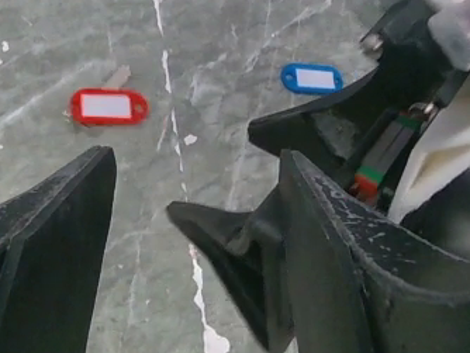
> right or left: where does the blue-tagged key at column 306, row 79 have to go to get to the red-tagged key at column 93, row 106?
left
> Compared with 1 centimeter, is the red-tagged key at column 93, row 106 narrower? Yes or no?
no
